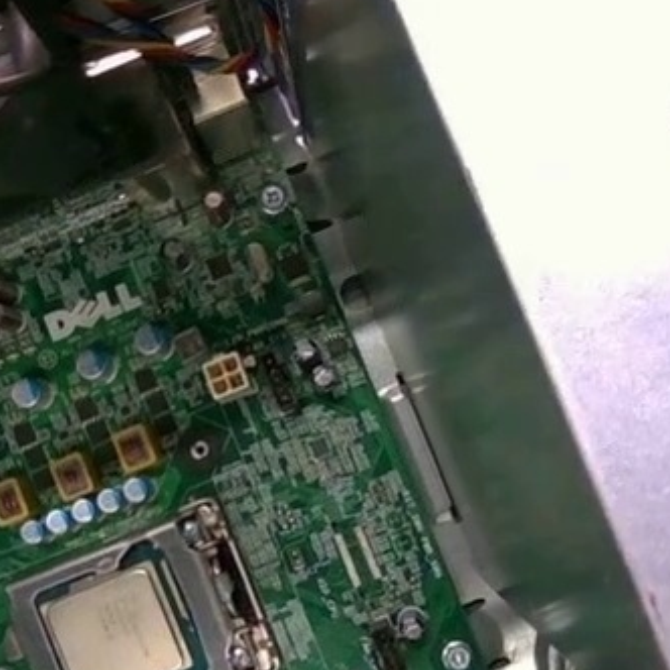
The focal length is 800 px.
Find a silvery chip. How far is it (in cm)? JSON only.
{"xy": [122, 630], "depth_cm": 21.0}
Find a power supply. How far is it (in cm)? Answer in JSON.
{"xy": [666, 398], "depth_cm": 7.3}
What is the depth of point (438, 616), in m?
0.214
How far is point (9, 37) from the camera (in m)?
0.154
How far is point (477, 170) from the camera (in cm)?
7.4
